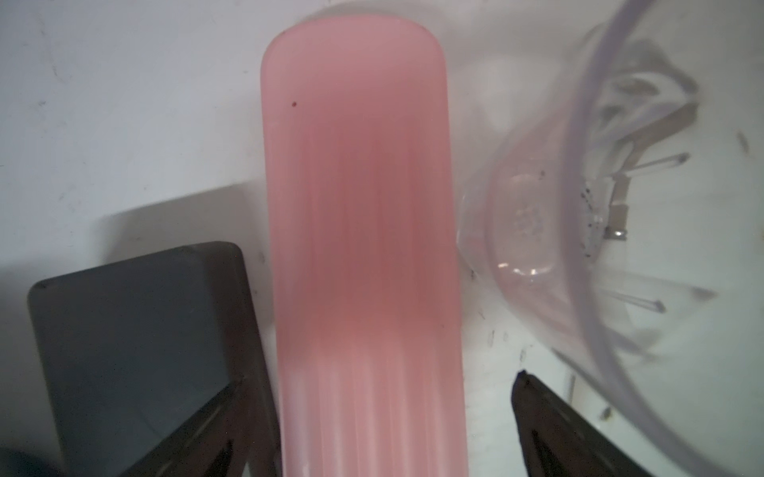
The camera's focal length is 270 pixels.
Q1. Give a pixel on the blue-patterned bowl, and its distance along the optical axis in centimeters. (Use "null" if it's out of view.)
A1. null

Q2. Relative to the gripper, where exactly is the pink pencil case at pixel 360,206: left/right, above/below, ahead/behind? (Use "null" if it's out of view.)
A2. 0.9 centimetres to the left / 5.2 centimetres up / 3.4 centimetres forward

